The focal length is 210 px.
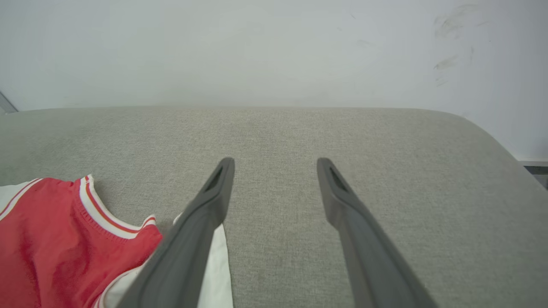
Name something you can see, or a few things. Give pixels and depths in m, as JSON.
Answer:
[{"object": "pale wall", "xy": [257, 51], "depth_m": 0.501}]

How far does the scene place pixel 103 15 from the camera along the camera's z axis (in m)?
0.48

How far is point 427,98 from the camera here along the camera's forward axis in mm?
532

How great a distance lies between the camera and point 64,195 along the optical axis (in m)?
0.23

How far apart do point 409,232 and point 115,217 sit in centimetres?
29.9

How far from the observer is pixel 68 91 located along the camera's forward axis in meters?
0.64

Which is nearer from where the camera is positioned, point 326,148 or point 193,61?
point 326,148

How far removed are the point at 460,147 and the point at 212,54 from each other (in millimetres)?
530

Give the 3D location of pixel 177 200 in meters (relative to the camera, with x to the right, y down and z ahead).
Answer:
(-0.105, 0.055, 0.231)

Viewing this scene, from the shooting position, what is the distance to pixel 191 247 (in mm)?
63

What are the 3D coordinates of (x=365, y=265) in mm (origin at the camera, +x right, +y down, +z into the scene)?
(29, 35, 63)

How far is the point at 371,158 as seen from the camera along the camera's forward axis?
27.2 centimetres

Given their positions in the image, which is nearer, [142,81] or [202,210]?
[202,210]

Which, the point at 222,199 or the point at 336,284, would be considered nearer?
the point at 222,199

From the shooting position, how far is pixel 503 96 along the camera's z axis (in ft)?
1.65

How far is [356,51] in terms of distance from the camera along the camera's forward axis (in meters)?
0.48

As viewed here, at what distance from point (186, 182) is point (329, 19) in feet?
1.43

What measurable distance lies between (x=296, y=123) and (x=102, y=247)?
0.943 feet
